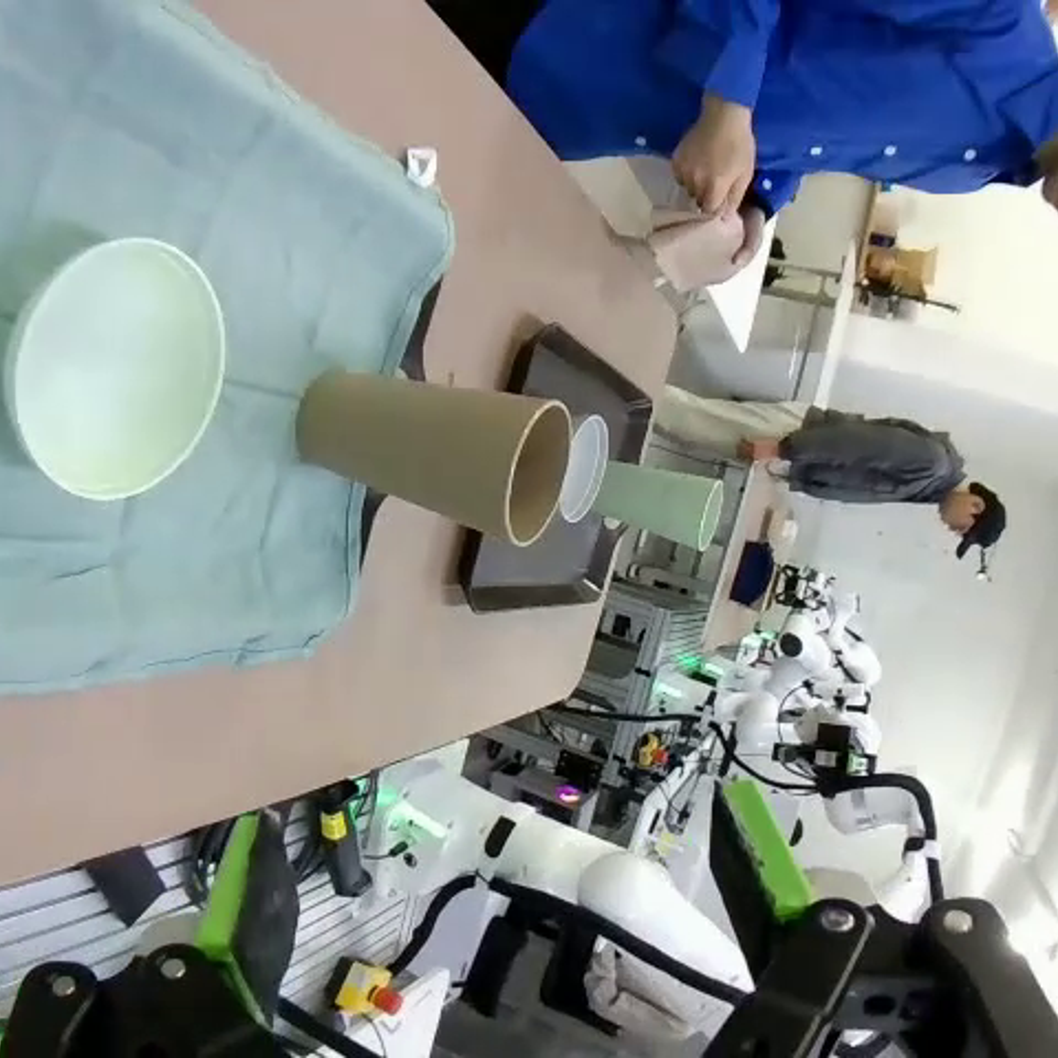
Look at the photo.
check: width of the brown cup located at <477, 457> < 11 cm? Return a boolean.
true
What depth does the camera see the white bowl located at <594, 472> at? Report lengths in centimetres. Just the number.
87.0
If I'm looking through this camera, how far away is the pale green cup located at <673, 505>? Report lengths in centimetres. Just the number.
91.4
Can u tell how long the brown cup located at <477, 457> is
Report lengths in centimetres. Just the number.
17.2
